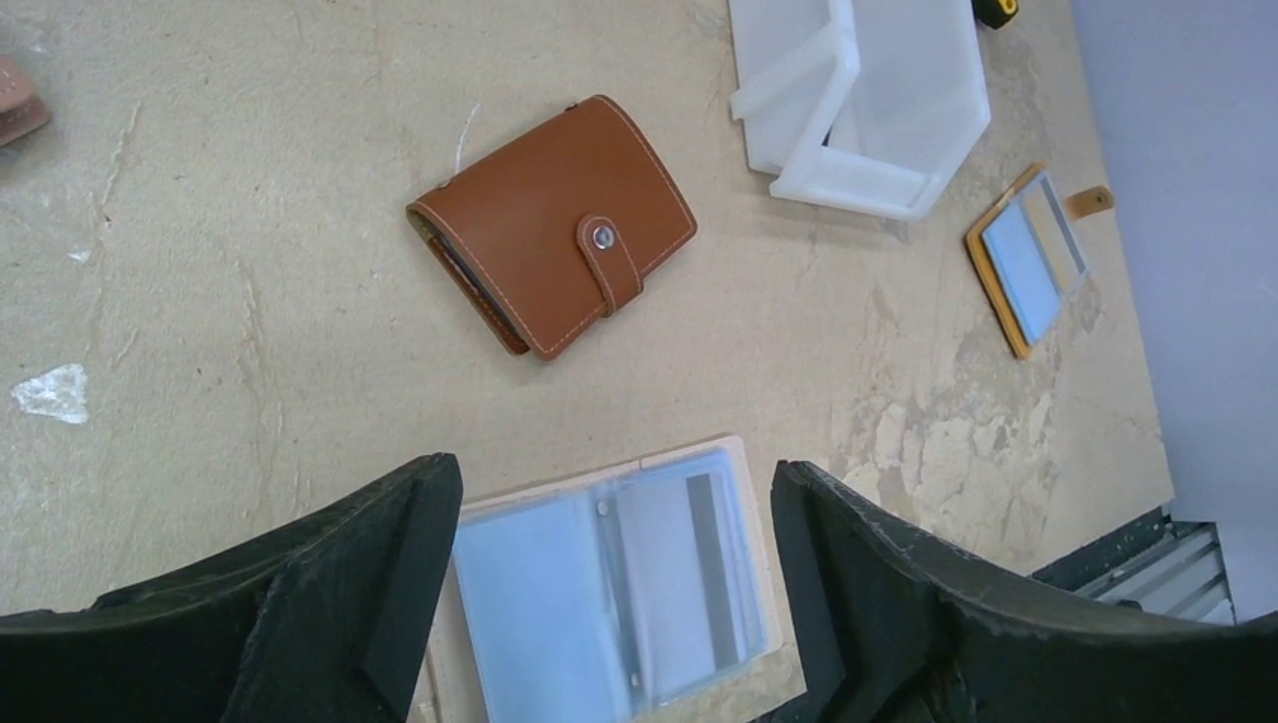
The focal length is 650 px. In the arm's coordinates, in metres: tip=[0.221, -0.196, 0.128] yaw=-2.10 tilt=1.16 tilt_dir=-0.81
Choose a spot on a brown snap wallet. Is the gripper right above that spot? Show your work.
Brown snap wallet: pixel (556, 222)
Spot straight below the gripper: (461, 492)
Error right in the picture ≈ 0.023 m
Error up in the picture ≈ 0.106 m
Picture right, in the arm's axes = (cos(yaw), sin(yaw)) = (cos(-2.10), sin(-2.10)) = (-0.505, -0.863)
Picture up, in the arm's axes = (-sin(yaw), cos(yaw)) = (0.863, -0.505)
Move = error right × picture right + error up × picture up = 0.023 × (-0.505, -0.863) + 0.106 × (0.863, -0.505) = (0.080, -0.073) m
Goal = tip + move = (0.221, -0.196) + (0.080, -0.073) = (0.301, -0.269) m
Distance to move = √(0.080² + (-0.073)²) = 0.108 m
Lined up (within 0.02 m)? 0.108 ≥ 0.02, so no
